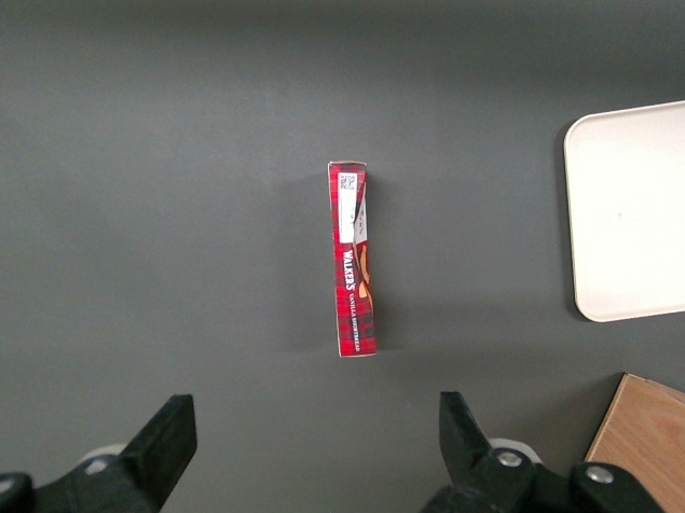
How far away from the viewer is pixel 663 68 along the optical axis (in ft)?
1.683

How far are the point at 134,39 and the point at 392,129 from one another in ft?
1.116

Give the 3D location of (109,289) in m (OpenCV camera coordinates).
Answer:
(-0.313, 0.044, 0.561)

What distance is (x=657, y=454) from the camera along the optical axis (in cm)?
47.4

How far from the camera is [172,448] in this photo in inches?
5.04

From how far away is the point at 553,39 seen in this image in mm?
512

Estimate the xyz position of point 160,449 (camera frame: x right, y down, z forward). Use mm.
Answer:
(-53, 56, 120)

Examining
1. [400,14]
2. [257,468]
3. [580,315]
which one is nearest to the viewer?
[400,14]

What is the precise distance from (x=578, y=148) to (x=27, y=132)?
702mm

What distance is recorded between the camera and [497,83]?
51.9cm

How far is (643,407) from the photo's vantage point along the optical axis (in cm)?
51.0

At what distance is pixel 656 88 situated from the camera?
516 millimetres

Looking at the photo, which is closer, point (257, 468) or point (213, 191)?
point (213, 191)

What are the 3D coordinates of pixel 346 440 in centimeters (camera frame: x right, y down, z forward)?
(0.6, 25.7, 57.9)

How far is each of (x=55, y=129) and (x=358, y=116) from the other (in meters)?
0.388

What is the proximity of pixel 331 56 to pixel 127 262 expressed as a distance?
37.5 centimetres

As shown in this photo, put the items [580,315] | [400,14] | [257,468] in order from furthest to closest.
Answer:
[257,468]
[580,315]
[400,14]

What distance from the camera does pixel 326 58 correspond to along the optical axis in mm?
520

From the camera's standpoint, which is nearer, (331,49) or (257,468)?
(331,49)

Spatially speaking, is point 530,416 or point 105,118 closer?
point 105,118

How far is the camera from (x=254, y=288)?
0.556 metres

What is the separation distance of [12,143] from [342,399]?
546 mm

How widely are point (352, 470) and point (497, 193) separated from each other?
428mm
